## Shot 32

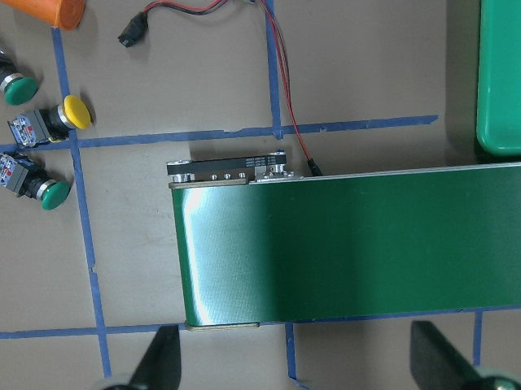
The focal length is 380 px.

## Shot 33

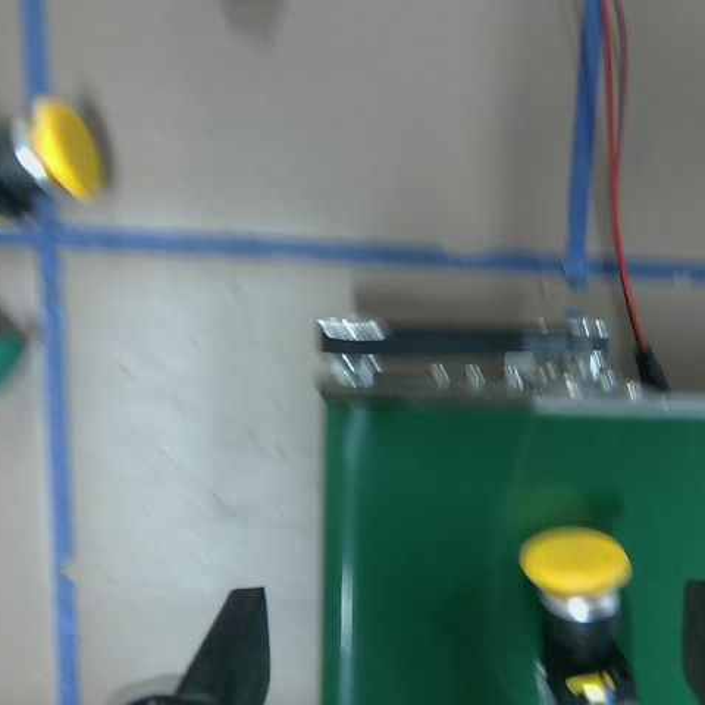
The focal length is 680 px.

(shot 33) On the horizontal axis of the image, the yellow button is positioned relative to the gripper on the right.
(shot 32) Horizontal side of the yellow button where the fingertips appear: right
